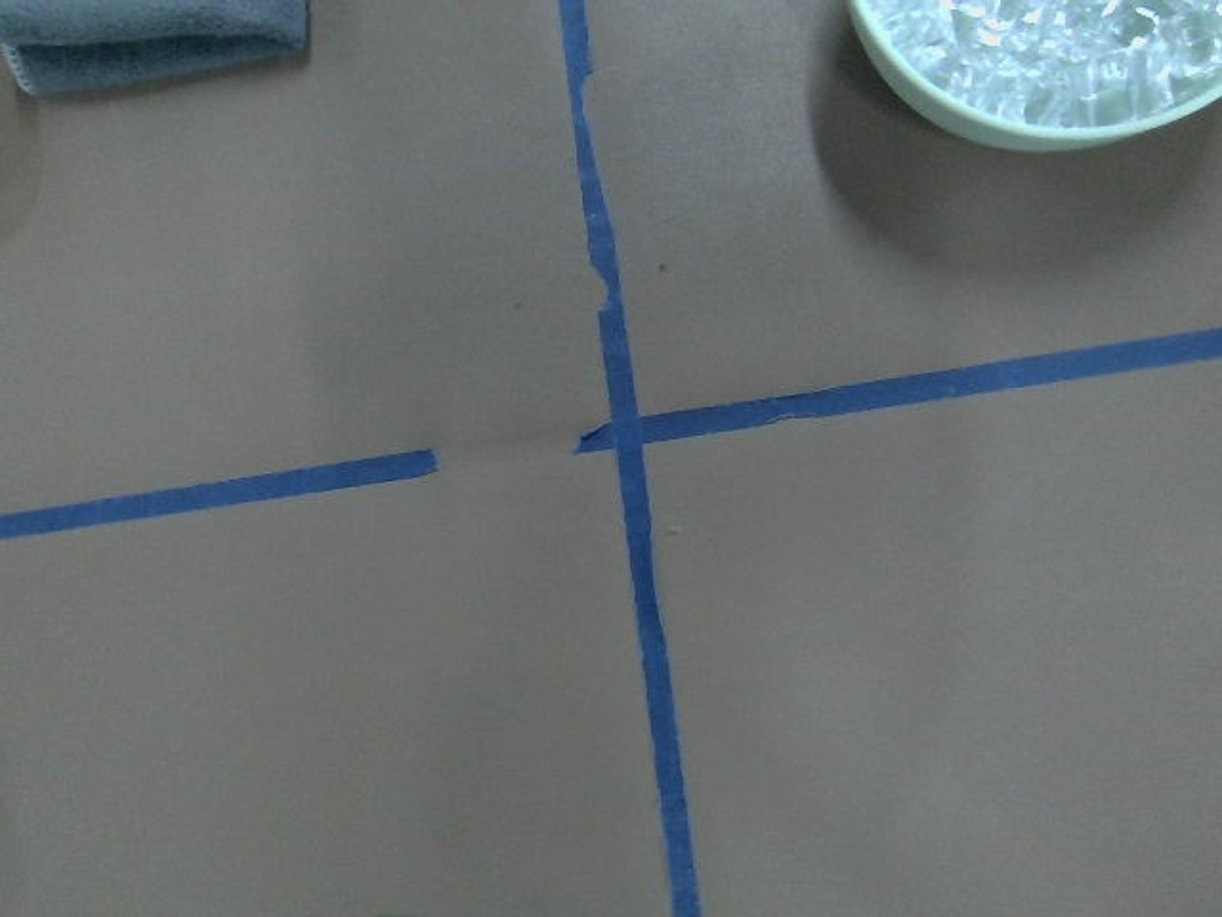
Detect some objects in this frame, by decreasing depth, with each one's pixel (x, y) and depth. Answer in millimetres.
1. blue tape: [401, 467]; 330 mm
2. blue tape: [625, 428]; 320 mm
3. blue tape: [1148, 354]; 299 mm
4. clear plastic piece: [1049, 63]; 269 mm
5. light green bowl: [927, 98]; 258 mm

